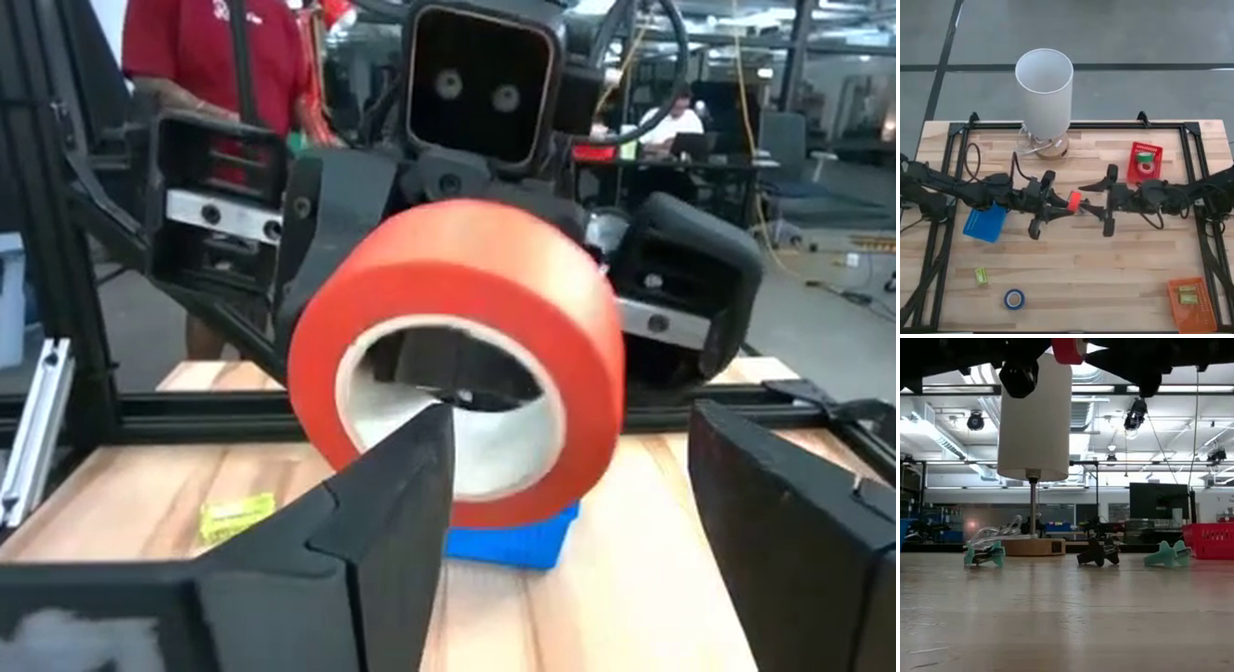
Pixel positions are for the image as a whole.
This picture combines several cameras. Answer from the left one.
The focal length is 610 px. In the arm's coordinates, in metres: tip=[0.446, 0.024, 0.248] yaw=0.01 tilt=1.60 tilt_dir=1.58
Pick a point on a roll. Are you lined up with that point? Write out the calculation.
Roll: pixel (465, 355)
Spot straight below the gripper: (585, 436)
Offset right in the image ≈ -0.022 m
Offset up in the image ≈ 0.011 m
Image right, in the arm's axes = (cos(yaw), sin(yaw)) = (cos(0.01), sin(0.01)) = (1.000, 0.010)
Image up, in the arm's axes = (-sin(yaw), cos(yaw)) = (-0.010, 1.000)
Move = offset right × image right + offset up × image up = -0.022 × (1.000, 0.010) + 0.011 × (-0.010, 1.000) = (-0.022, 0.011) m
New position = tip + move = (0.446, 0.024) + (-0.022, 0.011) = (0.424, 0.035) m
Length of the move = √((-0.022)² + 0.011²) = 0.025 m
Lined up (within 0.02 m)? 0.025 ≥ 0.02, so no
